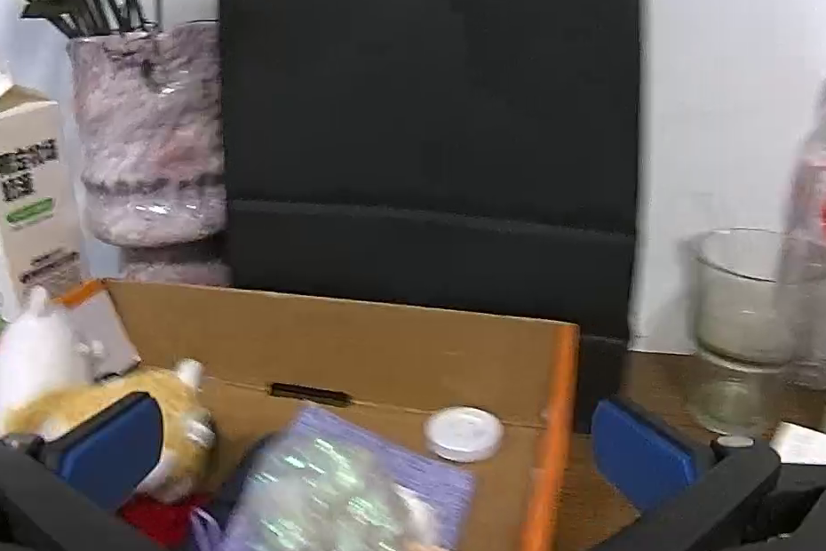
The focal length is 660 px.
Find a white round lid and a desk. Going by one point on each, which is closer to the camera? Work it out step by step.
White round lid: at (463, 432), depth ≈ 36.2 cm
Desk: at (664, 374), depth ≈ 42.2 cm
Compare the depths: 36.2 < 42.2
Answer: white round lid
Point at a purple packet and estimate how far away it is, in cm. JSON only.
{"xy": [378, 468], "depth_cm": 23.5}
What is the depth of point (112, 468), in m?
0.103
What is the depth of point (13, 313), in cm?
42.4
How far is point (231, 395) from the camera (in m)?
0.423
